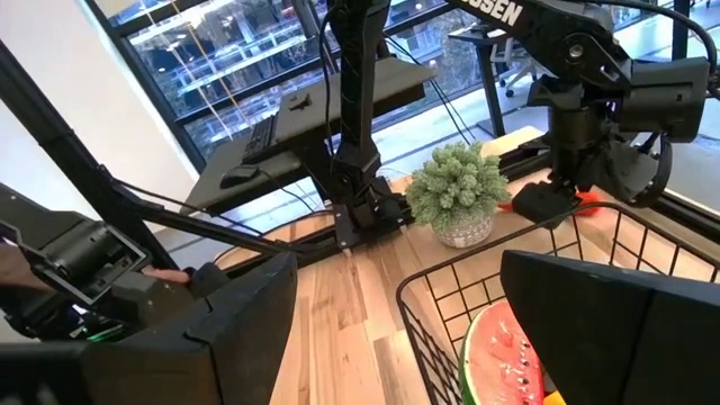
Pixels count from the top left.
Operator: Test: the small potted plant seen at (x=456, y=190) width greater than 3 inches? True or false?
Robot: true
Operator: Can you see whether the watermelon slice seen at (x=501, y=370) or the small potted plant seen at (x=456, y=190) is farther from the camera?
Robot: small potted plant
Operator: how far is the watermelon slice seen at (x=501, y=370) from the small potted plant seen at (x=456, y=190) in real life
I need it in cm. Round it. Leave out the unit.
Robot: 24
